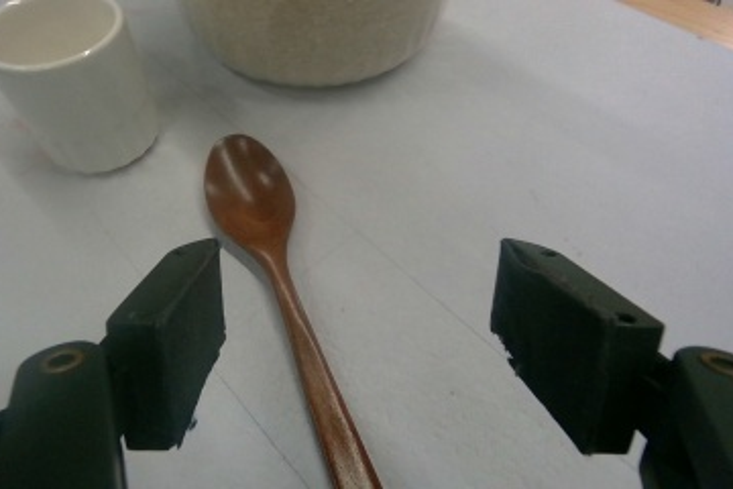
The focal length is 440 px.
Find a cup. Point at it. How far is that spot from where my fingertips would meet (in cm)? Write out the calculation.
Where the fingertips would meet: at (353, 269), depth ≈ 11.2 cm
Cup: at (68, 82), depth ≈ 18.7 cm
Ahead = object depth - fingertip depth = 18.7 - 11.2 = 7.5 cm
Right of the fingertips ≈ -11.5 cm
Down from the fingertips ≈ -7.5 cm
Straight-line distance = √(ahead² + right² + down²) = √(7.5² + (-11.5)² + (-7.5)²) = 15.6 cm
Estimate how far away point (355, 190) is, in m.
0.23
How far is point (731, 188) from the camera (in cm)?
23.8
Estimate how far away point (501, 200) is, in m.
0.23
